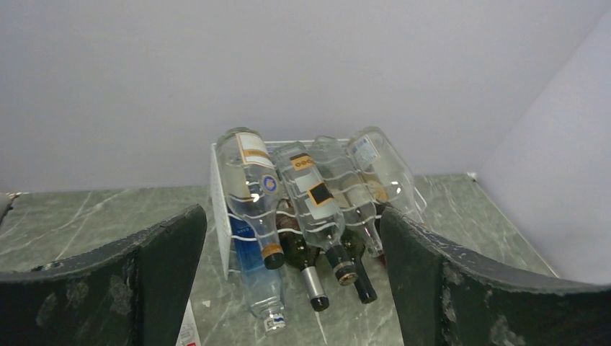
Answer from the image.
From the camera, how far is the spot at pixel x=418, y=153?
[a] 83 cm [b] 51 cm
a
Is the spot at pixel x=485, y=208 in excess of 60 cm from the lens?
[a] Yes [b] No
a
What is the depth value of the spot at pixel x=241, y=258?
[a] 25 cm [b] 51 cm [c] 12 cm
b
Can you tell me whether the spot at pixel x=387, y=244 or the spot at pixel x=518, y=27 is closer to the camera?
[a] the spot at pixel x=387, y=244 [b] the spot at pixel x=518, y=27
a
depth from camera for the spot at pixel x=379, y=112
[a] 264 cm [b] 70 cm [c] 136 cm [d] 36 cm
b
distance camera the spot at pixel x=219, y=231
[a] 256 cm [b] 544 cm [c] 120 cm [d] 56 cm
d
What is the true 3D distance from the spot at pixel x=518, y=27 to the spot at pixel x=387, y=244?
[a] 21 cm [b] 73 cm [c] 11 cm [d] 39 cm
b
